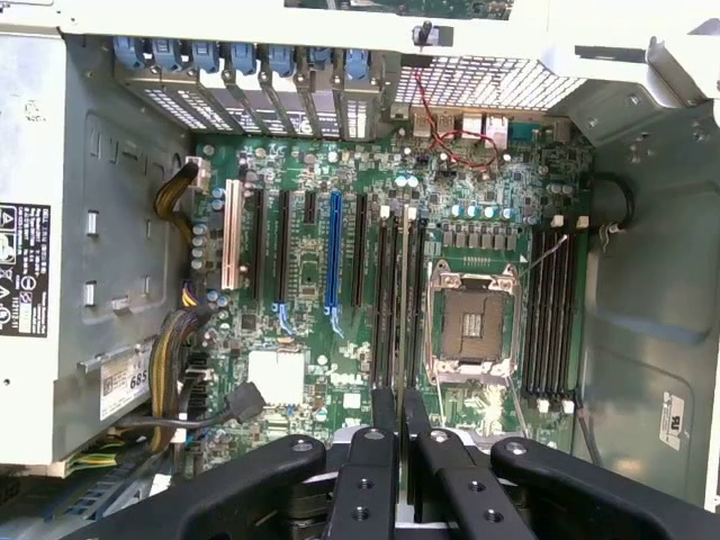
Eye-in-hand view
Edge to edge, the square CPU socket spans 5 centimeters.
